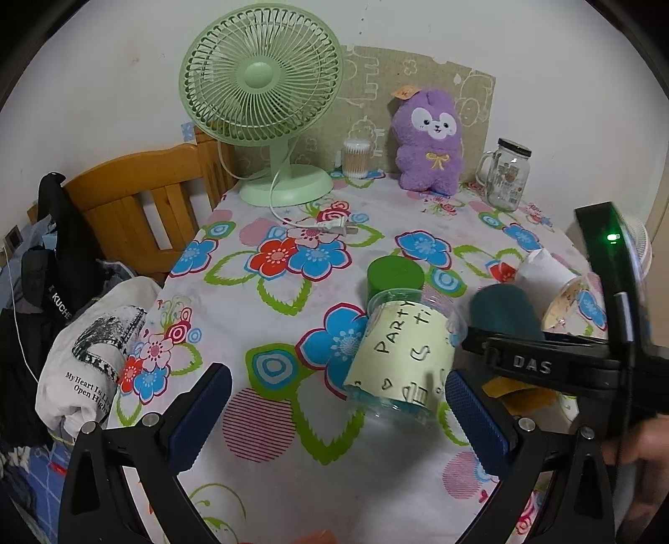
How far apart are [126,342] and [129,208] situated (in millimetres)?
402

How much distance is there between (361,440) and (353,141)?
19.32 inches

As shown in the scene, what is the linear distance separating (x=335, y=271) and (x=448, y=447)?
205 millimetres

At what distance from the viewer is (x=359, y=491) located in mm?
130

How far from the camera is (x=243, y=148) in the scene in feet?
1.519

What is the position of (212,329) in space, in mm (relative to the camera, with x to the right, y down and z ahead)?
(-117, 35, 221)

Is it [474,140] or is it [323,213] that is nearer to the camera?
[323,213]

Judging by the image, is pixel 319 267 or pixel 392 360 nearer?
pixel 392 360

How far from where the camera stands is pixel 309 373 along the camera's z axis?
194 mm

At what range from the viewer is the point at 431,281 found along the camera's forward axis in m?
0.269

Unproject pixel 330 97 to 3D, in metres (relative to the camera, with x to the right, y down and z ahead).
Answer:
(-0.008, -0.263, 0.277)

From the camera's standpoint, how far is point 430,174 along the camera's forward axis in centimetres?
41.2

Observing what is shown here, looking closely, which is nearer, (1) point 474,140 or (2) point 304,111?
(2) point 304,111

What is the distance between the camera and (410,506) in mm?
120

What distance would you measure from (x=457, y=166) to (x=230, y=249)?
420 millimetres

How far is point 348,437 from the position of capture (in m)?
0.158

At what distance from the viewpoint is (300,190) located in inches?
15.64

